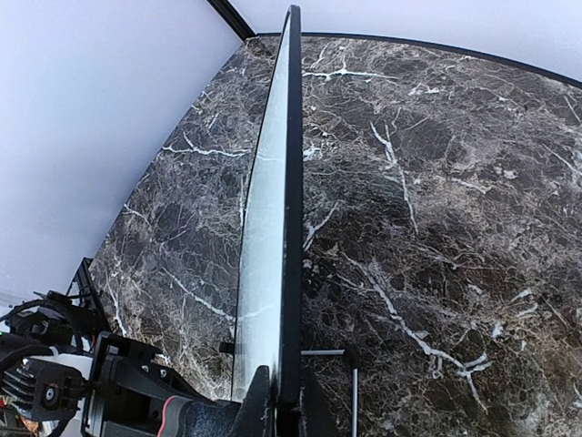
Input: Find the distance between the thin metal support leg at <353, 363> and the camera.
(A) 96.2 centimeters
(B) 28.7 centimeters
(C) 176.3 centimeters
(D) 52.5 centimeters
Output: (B)
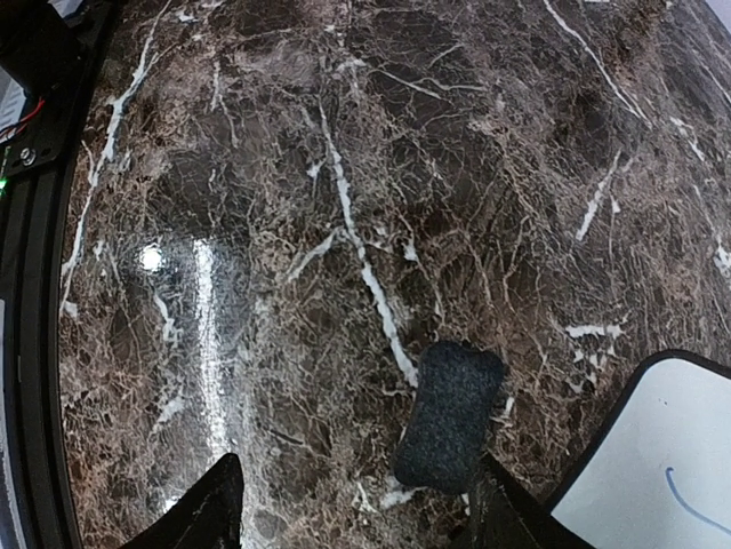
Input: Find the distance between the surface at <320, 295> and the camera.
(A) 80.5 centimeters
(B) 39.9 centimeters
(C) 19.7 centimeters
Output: (C)
